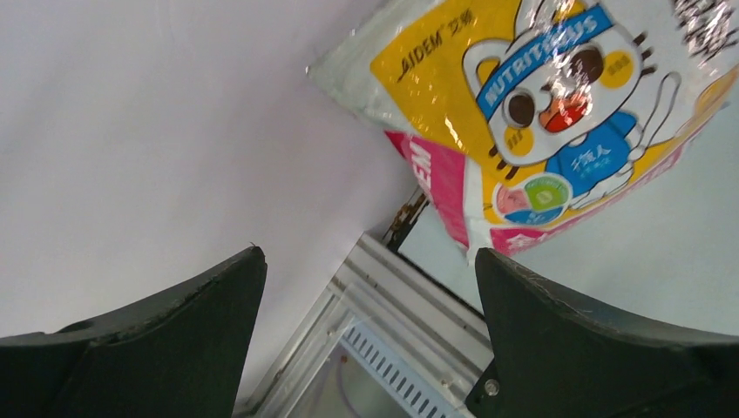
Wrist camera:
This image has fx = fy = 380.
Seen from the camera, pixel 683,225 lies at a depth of 0.35 metres.
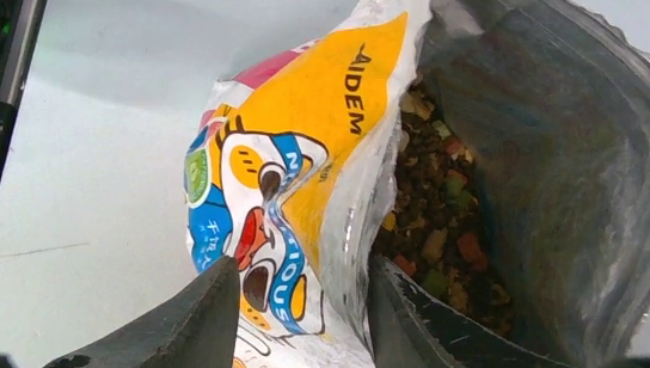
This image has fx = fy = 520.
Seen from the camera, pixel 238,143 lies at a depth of 0.25 metres.
